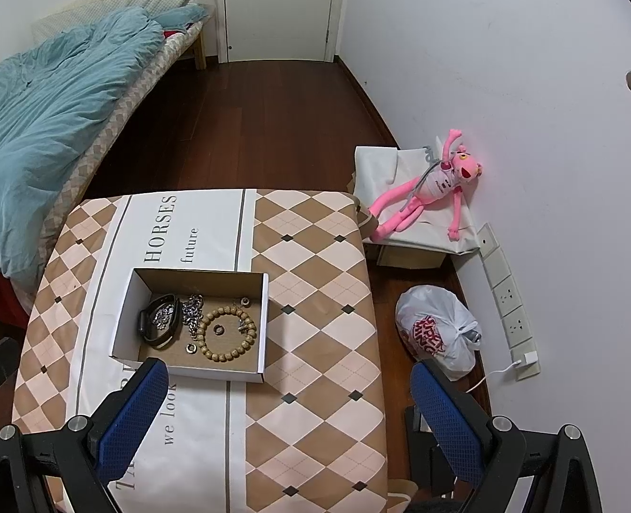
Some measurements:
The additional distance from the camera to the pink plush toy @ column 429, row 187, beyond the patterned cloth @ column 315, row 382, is 49.5cm.
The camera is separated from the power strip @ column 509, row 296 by 65.0cm.
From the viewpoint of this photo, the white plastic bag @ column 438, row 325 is 68.4cm away.
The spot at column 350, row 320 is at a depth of 39.2cm.
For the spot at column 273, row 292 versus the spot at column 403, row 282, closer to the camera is the spot at column 273, row 292.
